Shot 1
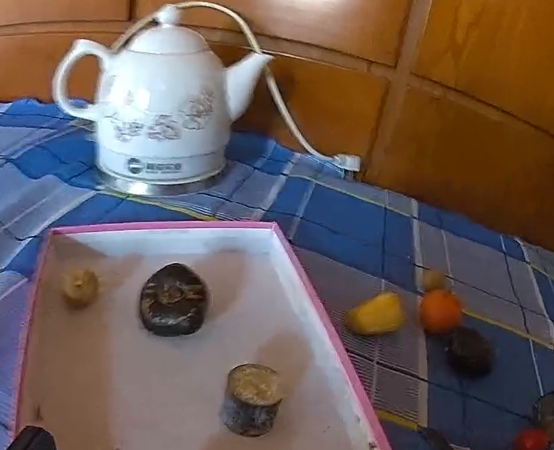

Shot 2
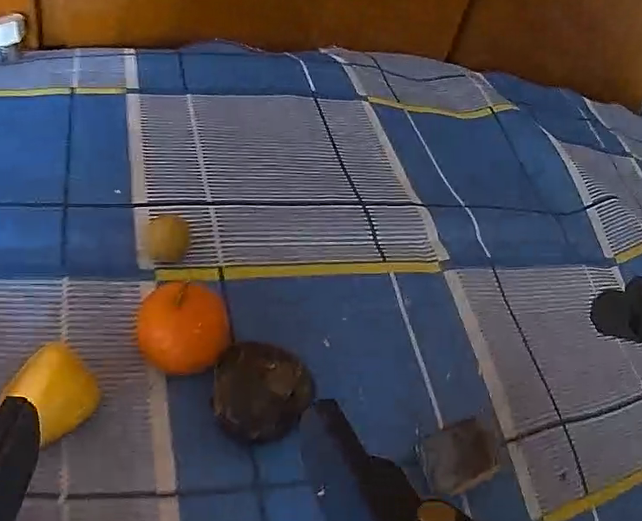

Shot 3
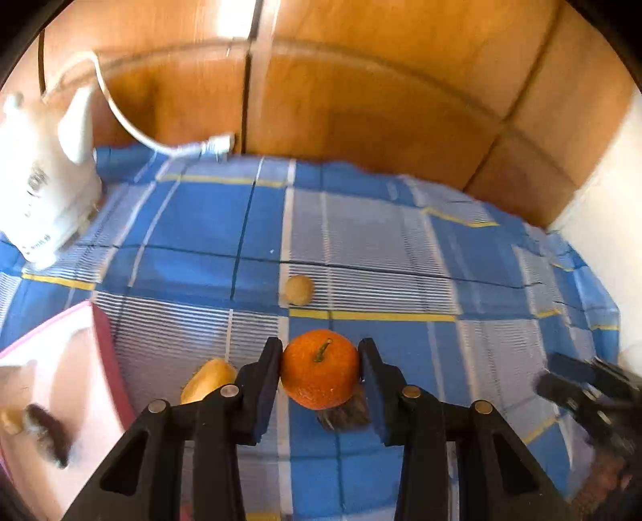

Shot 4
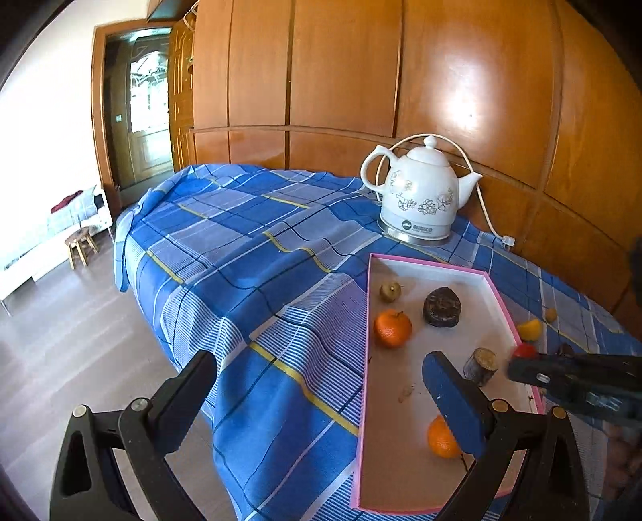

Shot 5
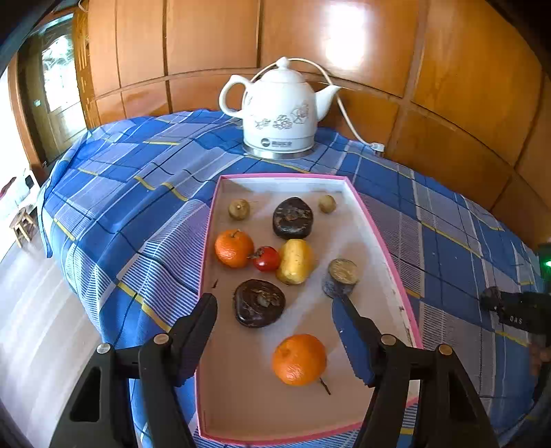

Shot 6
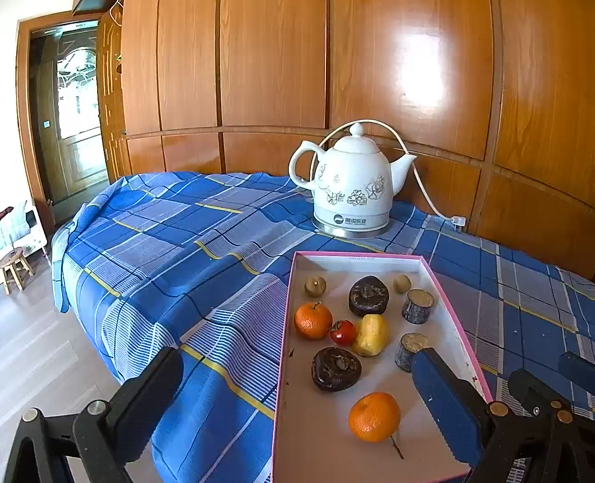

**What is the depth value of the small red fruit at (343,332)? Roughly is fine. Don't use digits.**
Two hundred fifty-nine millimetres

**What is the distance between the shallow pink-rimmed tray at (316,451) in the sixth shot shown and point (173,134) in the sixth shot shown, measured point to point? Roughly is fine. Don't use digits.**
One thousand one hundred eight millimetres

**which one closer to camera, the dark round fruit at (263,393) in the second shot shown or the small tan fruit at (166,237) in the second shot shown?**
The dark round fruit

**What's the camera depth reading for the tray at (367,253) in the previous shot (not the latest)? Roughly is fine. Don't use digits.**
Two hundred thirty-six millimetres

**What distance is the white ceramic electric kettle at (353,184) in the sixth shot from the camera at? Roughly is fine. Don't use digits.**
Four hundred forty-four millimetres

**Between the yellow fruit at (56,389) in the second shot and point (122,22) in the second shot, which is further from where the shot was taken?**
Point (122,22) in the second shot

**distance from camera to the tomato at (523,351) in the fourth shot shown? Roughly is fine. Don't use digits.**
One hundred ninety-five millimetres

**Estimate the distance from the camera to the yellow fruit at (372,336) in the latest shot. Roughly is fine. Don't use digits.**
Two hundred forty-seven millimetres

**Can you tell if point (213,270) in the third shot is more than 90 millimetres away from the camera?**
Yep

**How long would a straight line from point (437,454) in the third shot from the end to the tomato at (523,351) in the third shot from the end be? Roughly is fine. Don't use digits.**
One hundred fifty-nine millimetres

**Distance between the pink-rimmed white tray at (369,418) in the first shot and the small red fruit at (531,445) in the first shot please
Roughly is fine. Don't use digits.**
One hundred forty-one millimetres

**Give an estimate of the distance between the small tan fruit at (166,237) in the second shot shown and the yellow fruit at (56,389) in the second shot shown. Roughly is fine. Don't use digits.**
Ninety-eight millimetres

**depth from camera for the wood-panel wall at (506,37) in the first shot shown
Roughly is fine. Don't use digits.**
Four hundred fifty millimetres

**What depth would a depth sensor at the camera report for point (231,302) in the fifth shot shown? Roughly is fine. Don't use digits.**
One hundred ninety-one millimetres

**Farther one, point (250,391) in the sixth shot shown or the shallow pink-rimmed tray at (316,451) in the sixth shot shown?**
Point (250,391) in the sixth shot shown

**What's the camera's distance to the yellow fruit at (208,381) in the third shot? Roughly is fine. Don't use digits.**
One hundred twenty-three millimetres

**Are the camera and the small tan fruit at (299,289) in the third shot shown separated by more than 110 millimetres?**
Yep

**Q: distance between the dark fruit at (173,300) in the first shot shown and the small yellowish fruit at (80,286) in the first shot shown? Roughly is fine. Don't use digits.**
Sixty-seven millimetres

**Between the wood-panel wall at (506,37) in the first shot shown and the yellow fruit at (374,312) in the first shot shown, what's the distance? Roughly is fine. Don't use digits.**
Four hundred twenty-one millimetres

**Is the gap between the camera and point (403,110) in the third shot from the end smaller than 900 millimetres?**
Yep

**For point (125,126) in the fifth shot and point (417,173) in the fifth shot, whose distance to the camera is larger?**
Point (125,126) in the fifth shot

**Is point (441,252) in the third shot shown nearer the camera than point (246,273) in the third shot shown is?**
Nope

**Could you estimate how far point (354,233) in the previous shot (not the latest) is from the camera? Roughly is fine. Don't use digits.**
Two hundred fifty-seven millimetres

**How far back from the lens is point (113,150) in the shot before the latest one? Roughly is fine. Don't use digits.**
Four hundred forty-four millimetres

